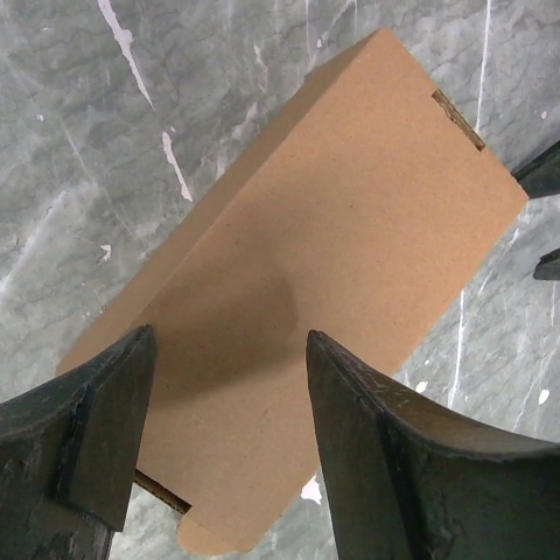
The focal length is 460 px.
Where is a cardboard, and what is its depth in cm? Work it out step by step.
Location: (356, 216)
Edges: (141, 472), (455, 110)
Size in the image = √((455 − 141)² + (472 − 110)²) = 479 px
Physical size ≈ 17.7 cm
Distance = focal length × physical size / size in the image = 460 × 17.7 / 479 = 17.0 cm
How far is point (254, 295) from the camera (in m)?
0.16
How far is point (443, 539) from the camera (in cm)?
5.7
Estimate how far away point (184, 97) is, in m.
0.19
